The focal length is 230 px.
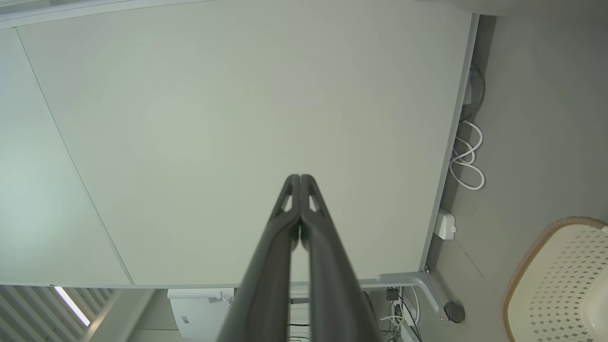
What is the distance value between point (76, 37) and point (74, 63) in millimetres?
68

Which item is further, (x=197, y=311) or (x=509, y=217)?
(x=197, y=311)

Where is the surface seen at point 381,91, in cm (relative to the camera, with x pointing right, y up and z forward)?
(21.2, 20.7, 61.9)

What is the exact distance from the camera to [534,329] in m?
0.386

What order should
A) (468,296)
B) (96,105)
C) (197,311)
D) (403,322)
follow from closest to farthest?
(96,105) → (468,296) → (197,311) → (403,322)

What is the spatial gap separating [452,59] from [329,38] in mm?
325

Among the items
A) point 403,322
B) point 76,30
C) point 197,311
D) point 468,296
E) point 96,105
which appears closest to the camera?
point 76,30

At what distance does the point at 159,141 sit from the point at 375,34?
0.655 m

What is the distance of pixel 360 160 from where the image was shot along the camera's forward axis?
70.6 cm

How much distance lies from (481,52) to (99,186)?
1227 mm

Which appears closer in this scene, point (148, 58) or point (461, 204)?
point (148, 58)

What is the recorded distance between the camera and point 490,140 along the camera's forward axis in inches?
24.49

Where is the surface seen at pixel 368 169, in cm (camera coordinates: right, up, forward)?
(20.5, -0.2, 71.9)

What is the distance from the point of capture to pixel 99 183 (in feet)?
2.383

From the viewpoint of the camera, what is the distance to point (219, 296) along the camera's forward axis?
1.002m

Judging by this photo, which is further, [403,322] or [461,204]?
[403,322]

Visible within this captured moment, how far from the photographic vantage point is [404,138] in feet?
2.215

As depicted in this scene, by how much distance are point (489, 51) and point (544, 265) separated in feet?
1.780

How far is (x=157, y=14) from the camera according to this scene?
0.536 meters

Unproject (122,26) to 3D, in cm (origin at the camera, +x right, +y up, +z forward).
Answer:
(-43.6, 34.6, 54.3)

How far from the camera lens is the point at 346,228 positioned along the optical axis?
0.816 m

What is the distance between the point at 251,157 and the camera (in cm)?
69.9

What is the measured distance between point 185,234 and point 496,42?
1.108 meters
